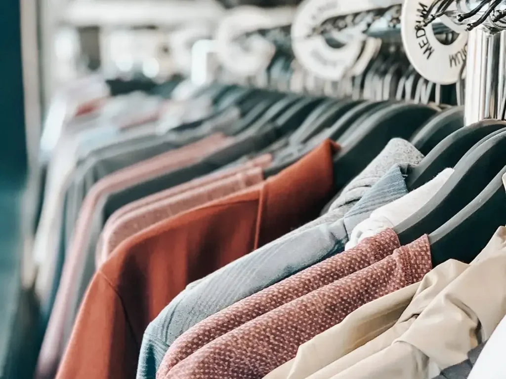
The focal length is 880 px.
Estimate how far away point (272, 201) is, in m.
1.040
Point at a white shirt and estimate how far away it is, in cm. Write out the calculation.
Position in the image: (398, 209)
Endpoints: (346, 244), (452, 172)
Size in the image = √((452 - 346)² + (244 - 172)²) = 128 px
Physical size ≈ 12.9 cm
Distance from the camera = focal length · physical size / size in the image = 880 · 12.9 / 128 = 88.7 cm
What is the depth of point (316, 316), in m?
0.795
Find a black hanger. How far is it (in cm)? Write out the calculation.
Position in the image: (377, 138)
Endpoints: (334, 171), (422, 104)
Size in the image = √((422 - 334)² + (171 - 104)²) = 111 px
Physical size ≈ 14.1 cm
Distance from the camera = focal length · physical size / size in the image = 880 · 14.1 / 111 = 111.8 cm
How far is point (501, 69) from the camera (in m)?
0.932
